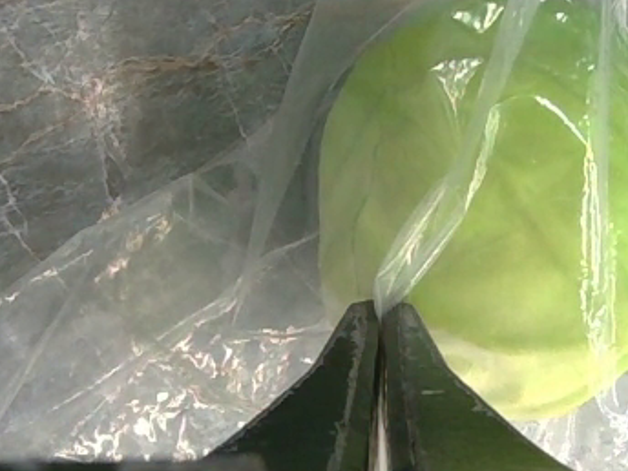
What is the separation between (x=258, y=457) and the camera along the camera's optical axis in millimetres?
81

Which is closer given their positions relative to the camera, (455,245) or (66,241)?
(455,245)

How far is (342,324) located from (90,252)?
73mm

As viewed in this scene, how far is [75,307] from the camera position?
18.2 cm

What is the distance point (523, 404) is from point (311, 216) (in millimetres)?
83

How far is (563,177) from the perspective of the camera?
0.452 ft

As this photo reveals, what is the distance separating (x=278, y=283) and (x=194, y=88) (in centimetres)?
5.4

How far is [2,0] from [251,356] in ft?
0.33

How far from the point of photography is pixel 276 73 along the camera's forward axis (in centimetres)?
19.4

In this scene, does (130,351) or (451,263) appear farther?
(130,351)

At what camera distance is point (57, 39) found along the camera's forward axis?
0.540ft

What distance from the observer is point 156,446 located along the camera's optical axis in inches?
7.93

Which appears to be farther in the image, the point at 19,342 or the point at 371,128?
the point at 19,342

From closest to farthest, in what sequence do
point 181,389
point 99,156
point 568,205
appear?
point 568,205 → point 99,156 → point 181,389

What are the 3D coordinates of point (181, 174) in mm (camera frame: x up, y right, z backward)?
(14, -30, -187)

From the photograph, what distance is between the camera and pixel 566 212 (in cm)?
13.8

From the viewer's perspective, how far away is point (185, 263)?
0.636ft

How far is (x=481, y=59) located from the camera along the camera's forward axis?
0.14m

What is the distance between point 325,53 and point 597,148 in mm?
83

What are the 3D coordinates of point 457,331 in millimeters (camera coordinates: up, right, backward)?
(-17, 26, -139)

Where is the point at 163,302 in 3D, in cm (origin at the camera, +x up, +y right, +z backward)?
(-1.6, -3.5, -19.4)

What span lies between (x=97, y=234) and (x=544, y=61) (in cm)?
10.3

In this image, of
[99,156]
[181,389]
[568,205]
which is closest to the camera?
[568,205]
